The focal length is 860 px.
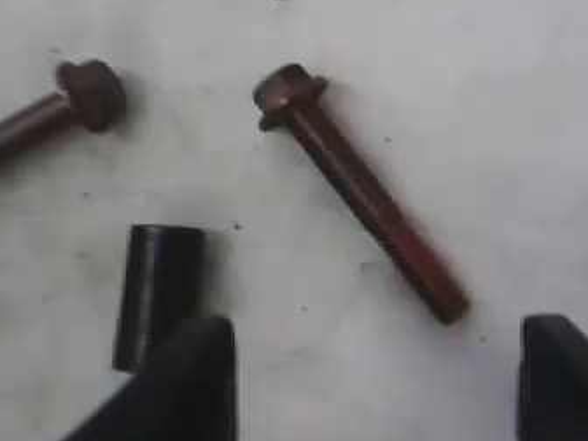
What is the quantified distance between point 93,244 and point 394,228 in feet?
0.248

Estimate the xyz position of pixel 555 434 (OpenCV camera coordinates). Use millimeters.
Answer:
(31, 25, 101)

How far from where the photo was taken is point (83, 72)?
0.216m

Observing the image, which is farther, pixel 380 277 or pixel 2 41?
pixel 2 41

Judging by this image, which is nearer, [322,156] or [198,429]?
[198,429]

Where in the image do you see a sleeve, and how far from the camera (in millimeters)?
(153, 296), 204 millimeters

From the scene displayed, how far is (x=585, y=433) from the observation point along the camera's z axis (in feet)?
0.299

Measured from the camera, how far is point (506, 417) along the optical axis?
0.199 metres

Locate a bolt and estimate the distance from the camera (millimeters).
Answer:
[363, 191], 203 millimeters

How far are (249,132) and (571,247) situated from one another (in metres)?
0.084

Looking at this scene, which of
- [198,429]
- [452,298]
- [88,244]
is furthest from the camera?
[88,244]

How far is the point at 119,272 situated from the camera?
21.9 centimetres

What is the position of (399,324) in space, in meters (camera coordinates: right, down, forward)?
(0.025, 0.025, 0.205)

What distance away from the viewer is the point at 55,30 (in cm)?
23.0

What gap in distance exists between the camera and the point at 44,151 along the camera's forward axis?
8.92 inches

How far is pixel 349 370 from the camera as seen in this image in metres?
0.206

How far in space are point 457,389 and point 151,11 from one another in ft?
0.403

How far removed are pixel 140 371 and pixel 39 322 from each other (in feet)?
0.419

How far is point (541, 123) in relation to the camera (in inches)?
8.02
